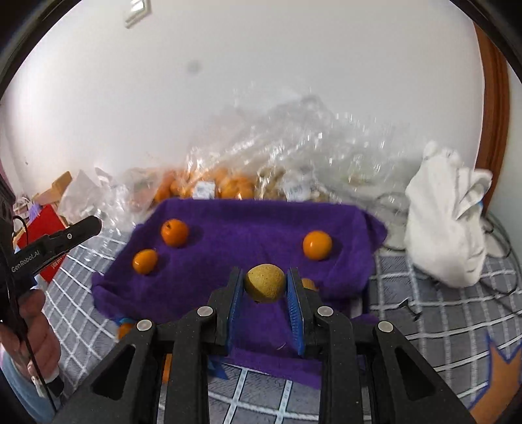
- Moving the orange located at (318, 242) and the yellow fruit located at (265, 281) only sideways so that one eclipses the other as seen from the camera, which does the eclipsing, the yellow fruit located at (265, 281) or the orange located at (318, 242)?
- The yellow fruit.
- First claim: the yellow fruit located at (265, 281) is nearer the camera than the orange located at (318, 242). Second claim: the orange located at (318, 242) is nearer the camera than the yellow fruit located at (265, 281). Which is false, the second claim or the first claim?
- The second claim.
